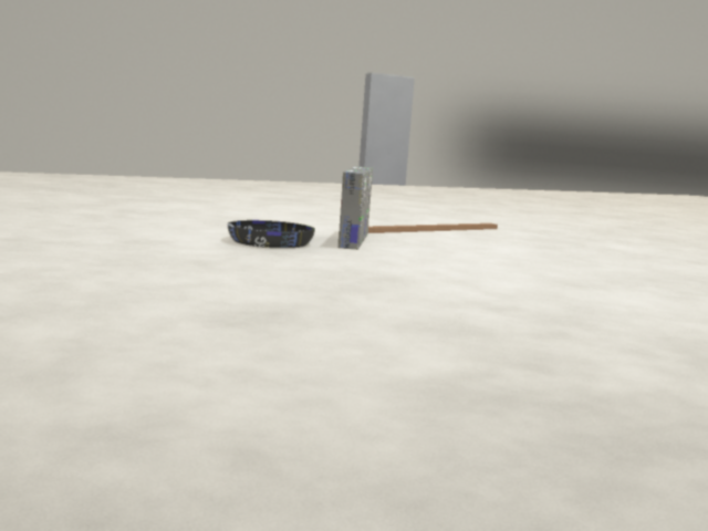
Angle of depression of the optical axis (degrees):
10 deg
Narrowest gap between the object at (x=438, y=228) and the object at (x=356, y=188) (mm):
5 mm
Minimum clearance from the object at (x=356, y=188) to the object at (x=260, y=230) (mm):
21 mm
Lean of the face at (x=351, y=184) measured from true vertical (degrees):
0 deg
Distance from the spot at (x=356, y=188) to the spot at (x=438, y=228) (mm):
201 mm
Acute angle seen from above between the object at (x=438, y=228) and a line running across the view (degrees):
38 deg
